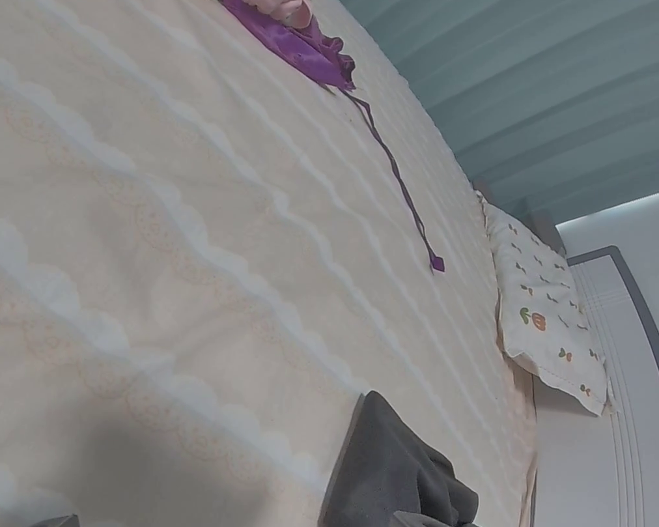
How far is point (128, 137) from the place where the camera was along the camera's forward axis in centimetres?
16.6

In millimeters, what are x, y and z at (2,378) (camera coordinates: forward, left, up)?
(77, 112, -34)

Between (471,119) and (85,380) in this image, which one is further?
(471,119)

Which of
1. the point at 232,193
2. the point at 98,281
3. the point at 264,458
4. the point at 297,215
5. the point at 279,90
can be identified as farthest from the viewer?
the point at 279,90

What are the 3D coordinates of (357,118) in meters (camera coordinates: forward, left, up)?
(0.483, -0.044, 0.202)

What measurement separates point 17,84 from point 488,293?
0.86 metres

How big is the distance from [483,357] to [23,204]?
660 millimetres

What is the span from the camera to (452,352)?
0.46 metres

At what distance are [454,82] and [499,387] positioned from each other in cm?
119.3

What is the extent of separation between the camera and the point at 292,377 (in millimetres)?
195

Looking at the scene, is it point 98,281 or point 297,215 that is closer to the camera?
point 98,281

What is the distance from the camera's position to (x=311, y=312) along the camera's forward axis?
232 mm

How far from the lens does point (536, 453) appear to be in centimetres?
77.8

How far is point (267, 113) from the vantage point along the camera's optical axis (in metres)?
0.29

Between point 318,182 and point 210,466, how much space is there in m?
0.25

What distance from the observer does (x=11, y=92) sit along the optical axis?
119 millimetres

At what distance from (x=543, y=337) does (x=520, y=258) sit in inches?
11.87

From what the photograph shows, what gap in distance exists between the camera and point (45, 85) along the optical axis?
13.7cm

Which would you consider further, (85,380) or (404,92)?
(404,92)

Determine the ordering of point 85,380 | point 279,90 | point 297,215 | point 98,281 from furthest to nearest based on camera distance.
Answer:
point 279,90 > point 297,215 > point 98,281 > point 85,380

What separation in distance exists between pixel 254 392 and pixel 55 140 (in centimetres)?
16.7

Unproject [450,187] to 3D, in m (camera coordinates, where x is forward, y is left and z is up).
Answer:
(0.871, -0.300, 0.192)

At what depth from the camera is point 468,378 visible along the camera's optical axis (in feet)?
1.60
